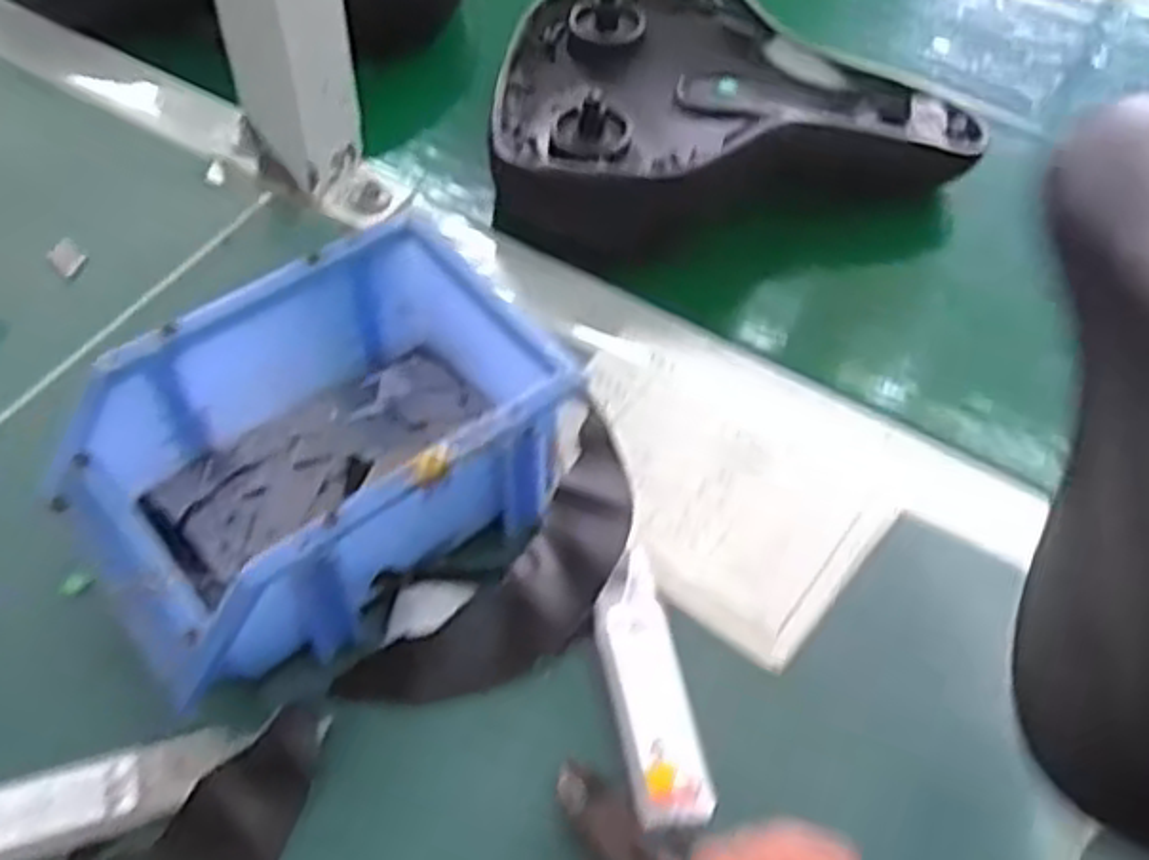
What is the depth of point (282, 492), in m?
0.394
